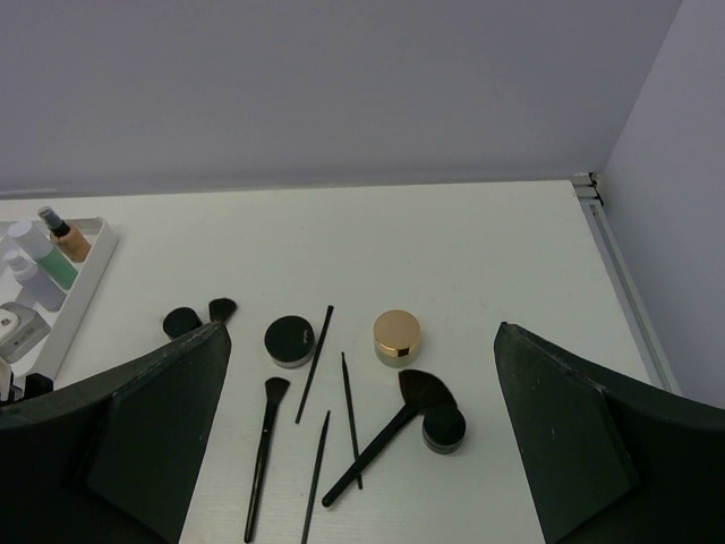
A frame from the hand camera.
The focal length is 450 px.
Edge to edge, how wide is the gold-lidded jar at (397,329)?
~5.4 cm
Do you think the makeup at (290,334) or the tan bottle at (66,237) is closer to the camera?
the makeup
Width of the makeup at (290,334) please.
~6.0 cm
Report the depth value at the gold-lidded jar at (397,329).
~52.6 cm
